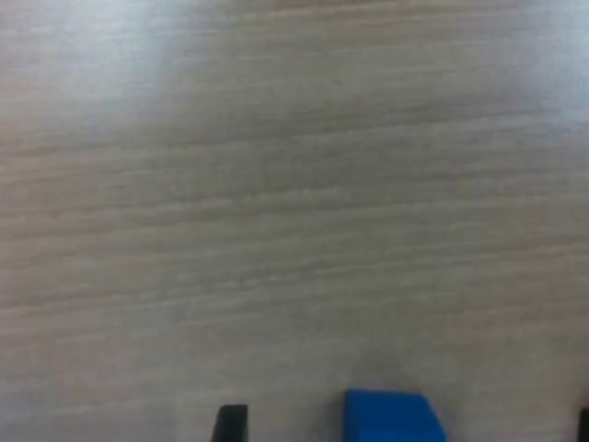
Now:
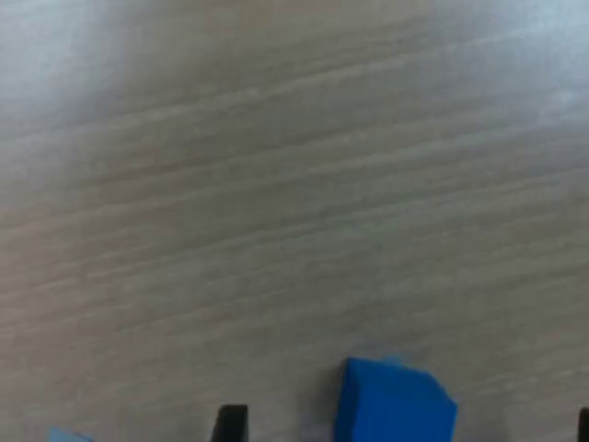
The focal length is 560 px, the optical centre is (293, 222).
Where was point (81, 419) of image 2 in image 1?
[388, 387]
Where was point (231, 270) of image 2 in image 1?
[544, 274]
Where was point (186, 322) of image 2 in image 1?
[495, 316]
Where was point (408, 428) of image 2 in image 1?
out of view
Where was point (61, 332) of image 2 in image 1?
[384, 307]
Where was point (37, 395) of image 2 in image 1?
[353, 360]
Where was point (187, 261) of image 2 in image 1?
[506, 261]
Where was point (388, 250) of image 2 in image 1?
out of view
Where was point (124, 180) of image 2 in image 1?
[465, 179]
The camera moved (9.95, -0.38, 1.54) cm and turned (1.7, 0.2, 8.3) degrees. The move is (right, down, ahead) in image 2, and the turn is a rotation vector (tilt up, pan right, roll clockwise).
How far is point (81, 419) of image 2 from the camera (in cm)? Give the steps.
In image 1: (388, 387)
Lens distortion: small
Without the rotation = (388, 387) rotated by (-1.7, -0.2, -8.3) degrees = (411, 390)
Parallax in x = 411 − 81 = 330 px
Pixels from centre = 411 − 293 = 118 px
Depth = (focal length × move right − pixels from centre × move ahead) / parallax = (560 × 9.95 − 118 × 1.54) / 330 = (5572 − 181.72) / 330 = 5390.28 / 330 = 16.3 cm
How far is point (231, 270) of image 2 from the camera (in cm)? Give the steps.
In image 1: (544, 274)
Lens distortion: small
Without the rotation = (544, 274) rotated by (-1.7, -0.2, -8.3) degrees = (548, 254)
Parallax in x = 548 − 231 = 317 px
Pixels from centre = 548 − 293 = 255 px
Depth = (focal length × move right − pixels from centre × move ahead) / parallax = (560 × 9.95 − 255 × 1.54) / 317 = (5572 − 392.7) / 317 = 5179.3 / 317 = 16.3 cm
